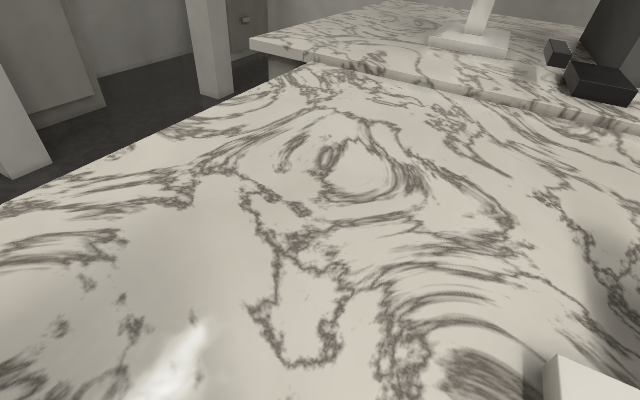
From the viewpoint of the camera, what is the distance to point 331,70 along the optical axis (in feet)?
3.484

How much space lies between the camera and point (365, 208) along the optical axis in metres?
0.513

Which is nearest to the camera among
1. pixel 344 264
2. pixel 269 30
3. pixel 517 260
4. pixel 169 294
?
pixel 169 294

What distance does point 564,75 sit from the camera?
110.3 centimetres

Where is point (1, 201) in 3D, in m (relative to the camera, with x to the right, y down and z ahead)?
(-1.528, 0.007, 1.525)

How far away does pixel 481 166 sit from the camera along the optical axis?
64.5 centimetres

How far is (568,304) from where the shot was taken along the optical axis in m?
0.397

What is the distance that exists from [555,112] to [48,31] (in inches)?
103.21

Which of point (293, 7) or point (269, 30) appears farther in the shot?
point (269, 30)

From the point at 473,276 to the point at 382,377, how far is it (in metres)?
0.192

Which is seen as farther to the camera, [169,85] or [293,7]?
[293,7]

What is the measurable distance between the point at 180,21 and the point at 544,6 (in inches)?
133.90

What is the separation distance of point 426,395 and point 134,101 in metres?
2.866

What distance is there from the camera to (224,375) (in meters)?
0.303

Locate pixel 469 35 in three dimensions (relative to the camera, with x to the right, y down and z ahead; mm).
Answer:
(639, -703, 1358)

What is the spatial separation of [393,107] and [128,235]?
0.689m

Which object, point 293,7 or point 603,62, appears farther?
point 293,7

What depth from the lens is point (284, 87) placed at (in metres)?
0.906

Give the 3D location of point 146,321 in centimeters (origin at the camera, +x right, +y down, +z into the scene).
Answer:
(-18.5, 12.9, 33.8)

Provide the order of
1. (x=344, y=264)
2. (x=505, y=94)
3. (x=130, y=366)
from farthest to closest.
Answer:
(x=505, y=94)
(x=344, y=264)
(x=130, y=366)

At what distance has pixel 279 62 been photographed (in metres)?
1.249

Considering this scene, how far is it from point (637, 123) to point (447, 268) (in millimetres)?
804

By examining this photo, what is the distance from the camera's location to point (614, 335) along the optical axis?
1.206 feet
